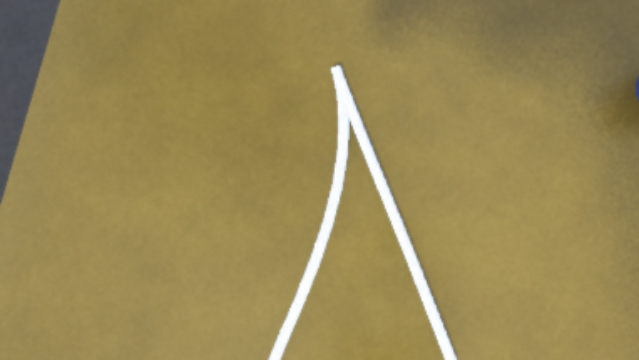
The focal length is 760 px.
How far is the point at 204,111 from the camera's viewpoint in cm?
41.9

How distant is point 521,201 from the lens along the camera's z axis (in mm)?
398

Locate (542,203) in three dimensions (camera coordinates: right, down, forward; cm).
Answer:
(11.9, 1.3, 39.7)

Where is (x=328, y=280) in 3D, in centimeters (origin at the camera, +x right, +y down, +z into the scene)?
(0.5, 5.3, 40.3)

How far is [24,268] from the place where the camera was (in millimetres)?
419

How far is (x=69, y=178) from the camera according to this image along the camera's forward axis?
42.2 centimetres

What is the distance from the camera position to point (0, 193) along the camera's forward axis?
3.580ft

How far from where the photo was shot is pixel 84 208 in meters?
0.419

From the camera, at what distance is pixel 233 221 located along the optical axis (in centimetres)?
41.1

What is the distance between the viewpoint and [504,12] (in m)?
0.409

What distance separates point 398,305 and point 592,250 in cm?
10.7

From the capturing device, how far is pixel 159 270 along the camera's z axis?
412 mm

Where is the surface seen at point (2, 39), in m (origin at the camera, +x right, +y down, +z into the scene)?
(-0.394, -0.176, 0.977)
